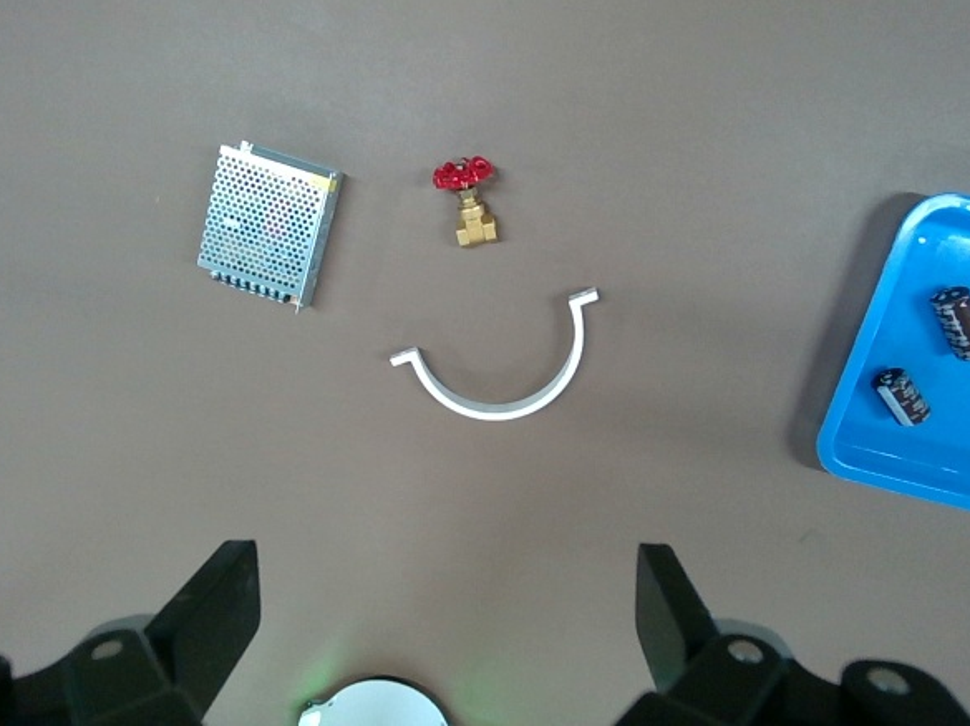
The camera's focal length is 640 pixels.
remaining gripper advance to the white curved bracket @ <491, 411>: 44 centimetres.
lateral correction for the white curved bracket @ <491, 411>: Right.
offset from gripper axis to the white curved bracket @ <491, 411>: 1 centimetre to the right and 5 centimetres down.
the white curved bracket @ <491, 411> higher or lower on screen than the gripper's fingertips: Higher.
